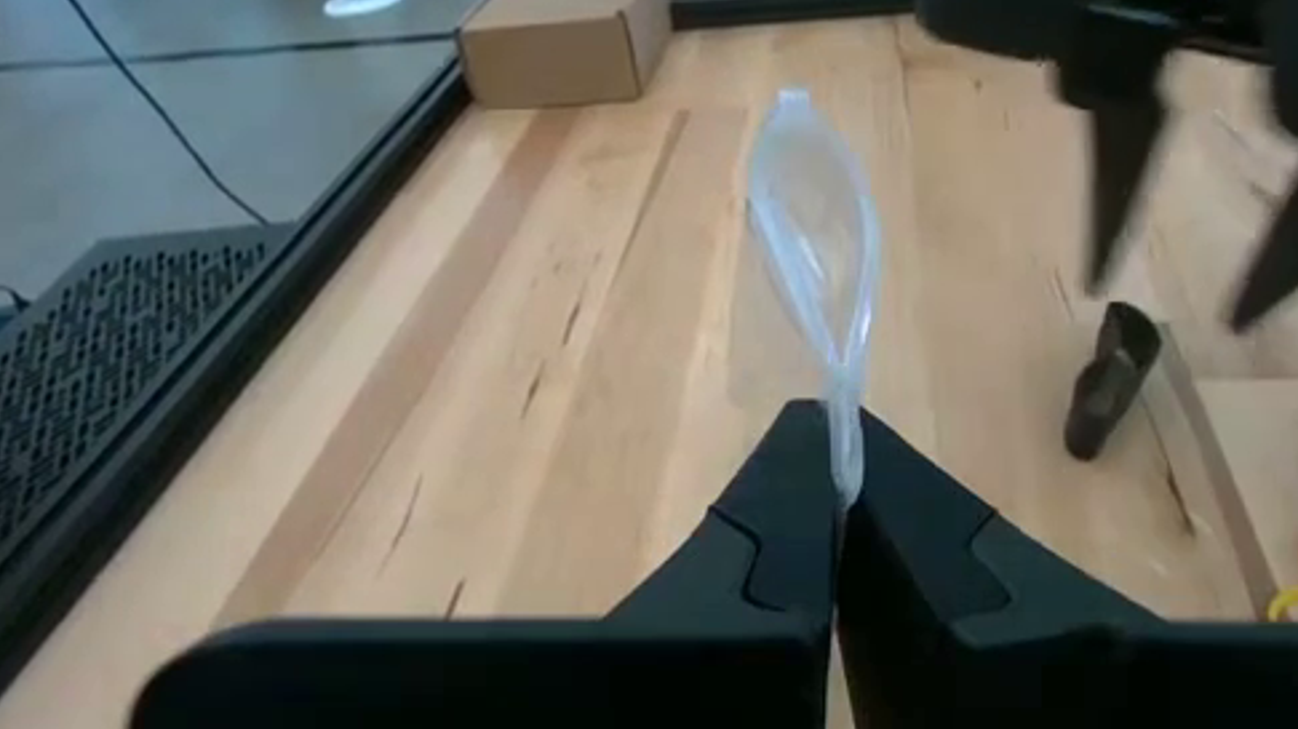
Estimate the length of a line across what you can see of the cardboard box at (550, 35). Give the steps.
Actual size ≈ 13.1 cm
Endpoints: (460, 45), (669, 24)
Apparent size = √((669 - 460)² + (45 - 24)²) = 210 px
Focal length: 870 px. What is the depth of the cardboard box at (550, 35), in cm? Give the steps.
Depth = focal length · actual size / apparent size = 870 · 13.1 / 210 = 54.3 cm
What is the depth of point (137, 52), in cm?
299.7
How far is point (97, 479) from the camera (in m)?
0.291
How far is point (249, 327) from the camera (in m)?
0.356
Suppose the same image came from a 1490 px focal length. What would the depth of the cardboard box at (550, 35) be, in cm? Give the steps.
Depth = focal length · actual size / apparent size = 1490 · 13.1 / 210 = 92.9 cm
